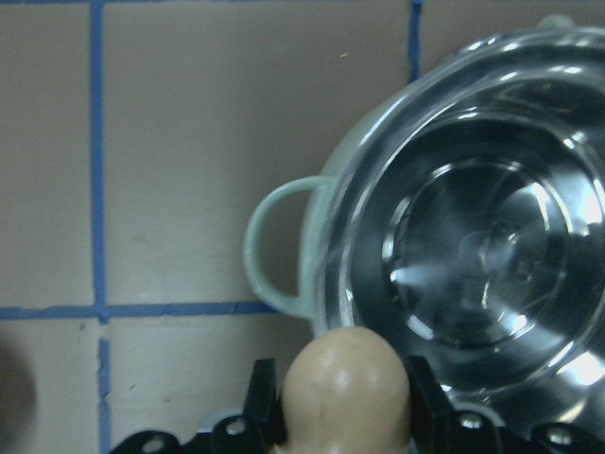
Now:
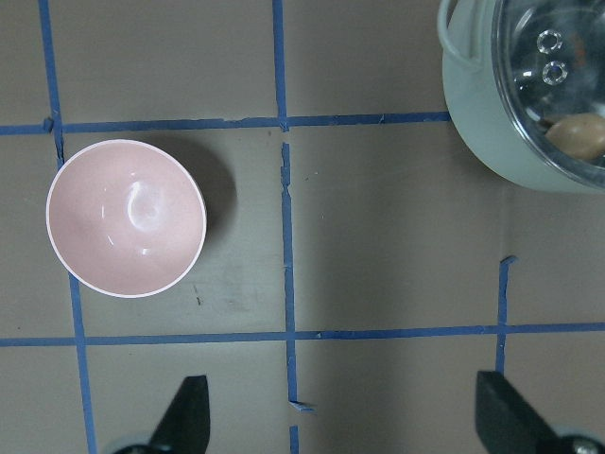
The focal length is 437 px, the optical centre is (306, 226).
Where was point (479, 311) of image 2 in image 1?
out of view
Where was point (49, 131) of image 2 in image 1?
out of view
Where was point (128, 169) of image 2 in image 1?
out of view
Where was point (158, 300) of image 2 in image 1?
out of view
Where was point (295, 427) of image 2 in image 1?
out of view
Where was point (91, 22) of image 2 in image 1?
out of view
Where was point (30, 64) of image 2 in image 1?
out of view
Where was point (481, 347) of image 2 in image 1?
out of view
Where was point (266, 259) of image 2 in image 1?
out of view
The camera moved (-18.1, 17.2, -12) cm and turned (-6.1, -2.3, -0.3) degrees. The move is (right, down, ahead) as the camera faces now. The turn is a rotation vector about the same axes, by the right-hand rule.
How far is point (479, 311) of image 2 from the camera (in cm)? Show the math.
Match in image 1: out of view, so can't triangulate
Depth ≈ 49.2 cm
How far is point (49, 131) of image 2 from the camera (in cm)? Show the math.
Match in image 1: out of view, so can't triangulate
Depth ≈ 46.3 cm
